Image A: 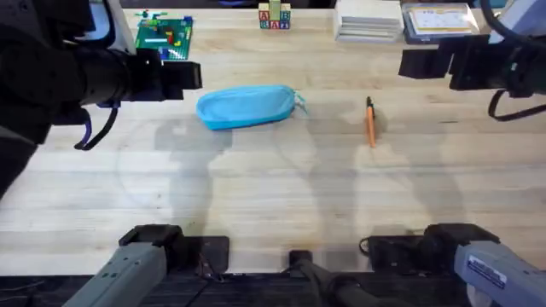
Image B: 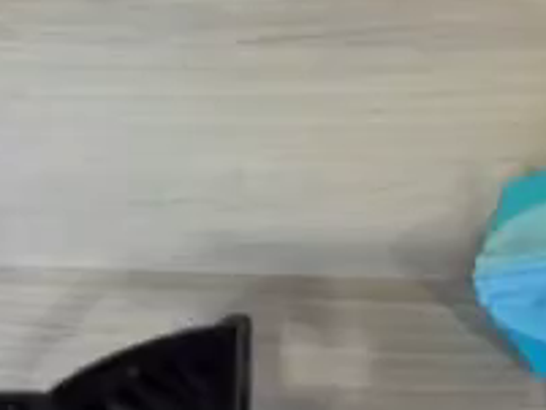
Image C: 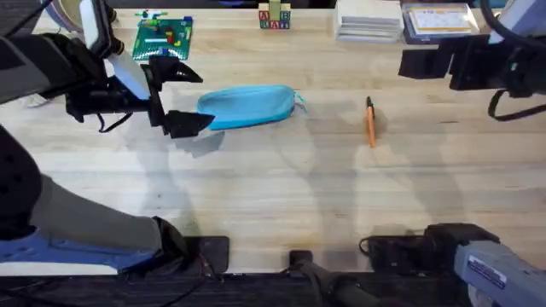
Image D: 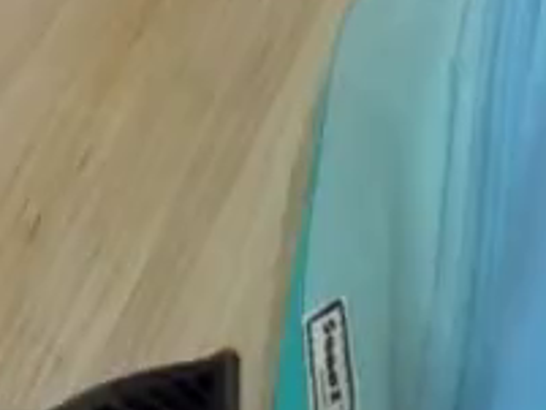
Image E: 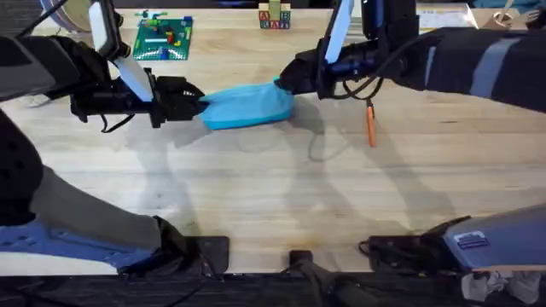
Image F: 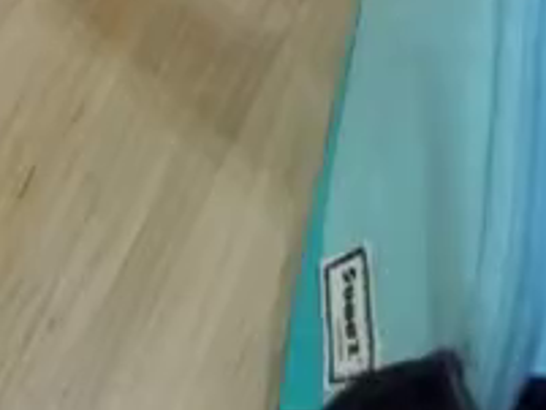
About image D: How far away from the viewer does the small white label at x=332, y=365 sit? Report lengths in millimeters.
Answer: About 246 mm.
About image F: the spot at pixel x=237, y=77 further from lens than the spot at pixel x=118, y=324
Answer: Yes.
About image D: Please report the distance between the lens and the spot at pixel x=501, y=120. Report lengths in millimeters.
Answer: Approximately 228 mm.
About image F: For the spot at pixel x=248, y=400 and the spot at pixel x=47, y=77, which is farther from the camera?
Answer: It would be the spot at pixel x=47, y=77.
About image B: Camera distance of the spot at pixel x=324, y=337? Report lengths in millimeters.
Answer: About 384 mm.
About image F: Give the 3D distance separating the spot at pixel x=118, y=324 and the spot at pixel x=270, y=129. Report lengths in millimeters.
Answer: roughly 82 mm
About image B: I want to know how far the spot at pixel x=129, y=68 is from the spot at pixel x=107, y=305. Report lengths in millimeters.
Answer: roughly 97 mm
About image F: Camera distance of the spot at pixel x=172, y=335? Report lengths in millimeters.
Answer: Depth: 284 mm.
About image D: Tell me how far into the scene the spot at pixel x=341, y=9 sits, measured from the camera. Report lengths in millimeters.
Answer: It's about 375 mm away.
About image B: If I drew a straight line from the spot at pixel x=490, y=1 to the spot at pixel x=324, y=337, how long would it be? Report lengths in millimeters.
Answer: About 151 mm.
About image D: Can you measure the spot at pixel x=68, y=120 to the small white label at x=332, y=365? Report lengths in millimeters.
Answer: Close to 151 mm.
